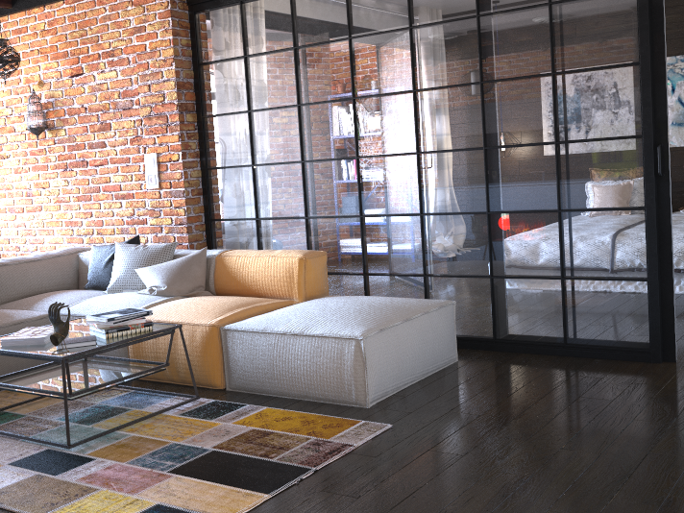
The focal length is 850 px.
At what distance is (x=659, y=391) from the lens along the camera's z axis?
13.4 feet

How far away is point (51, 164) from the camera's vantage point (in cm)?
675

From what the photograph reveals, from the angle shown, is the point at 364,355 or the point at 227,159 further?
the point at 227,159

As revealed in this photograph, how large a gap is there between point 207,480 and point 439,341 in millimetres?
1826

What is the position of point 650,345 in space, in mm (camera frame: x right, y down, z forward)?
(1617, 465, 4617)

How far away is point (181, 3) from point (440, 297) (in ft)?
9.11

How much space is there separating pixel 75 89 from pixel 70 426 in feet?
11.0

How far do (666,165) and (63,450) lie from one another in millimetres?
3268

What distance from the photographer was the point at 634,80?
14.8 ft

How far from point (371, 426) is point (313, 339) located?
0.59 meters

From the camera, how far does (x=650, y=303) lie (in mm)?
4587

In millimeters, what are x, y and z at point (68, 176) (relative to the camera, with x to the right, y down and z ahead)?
(-2178, -638, 6646)

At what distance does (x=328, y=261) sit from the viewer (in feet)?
18.6

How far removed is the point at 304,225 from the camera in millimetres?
5728

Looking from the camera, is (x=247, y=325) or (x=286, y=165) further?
(x=286, y=165)

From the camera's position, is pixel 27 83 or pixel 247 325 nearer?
pixel 247 325

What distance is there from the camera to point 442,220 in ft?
17.0

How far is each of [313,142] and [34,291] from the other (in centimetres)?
221

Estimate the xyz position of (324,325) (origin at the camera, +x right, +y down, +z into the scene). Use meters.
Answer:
(-0.09, 0.34, 4.24)

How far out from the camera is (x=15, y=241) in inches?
280

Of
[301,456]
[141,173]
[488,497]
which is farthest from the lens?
[141,173]

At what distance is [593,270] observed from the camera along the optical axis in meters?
4.74

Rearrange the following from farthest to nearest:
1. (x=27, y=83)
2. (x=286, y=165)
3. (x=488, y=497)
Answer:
(x=27, y=83) > (x=286, y=165) > (x=488, y=497)
